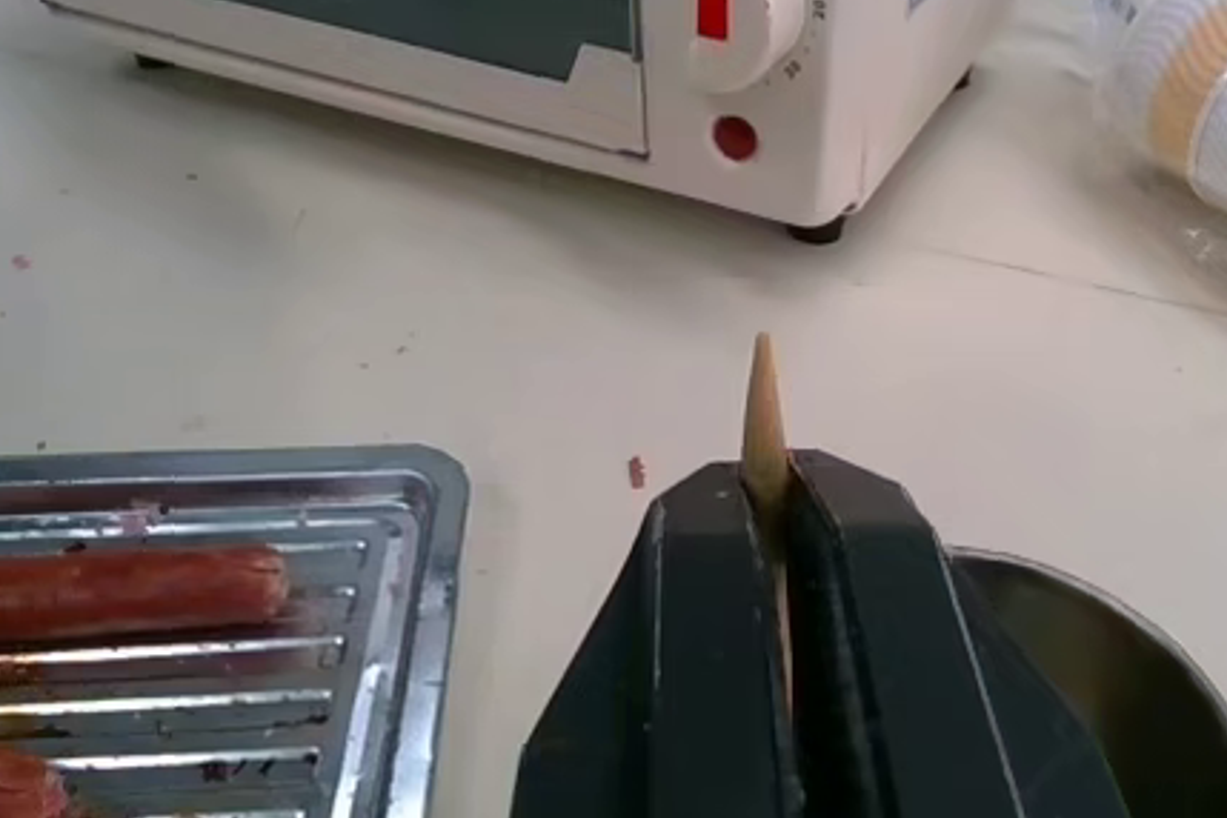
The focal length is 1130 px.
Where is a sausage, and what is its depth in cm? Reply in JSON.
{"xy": [193, 587], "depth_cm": 22.5}
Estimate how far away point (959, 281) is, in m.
0.34
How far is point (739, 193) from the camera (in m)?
0.32
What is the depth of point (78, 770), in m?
0.21
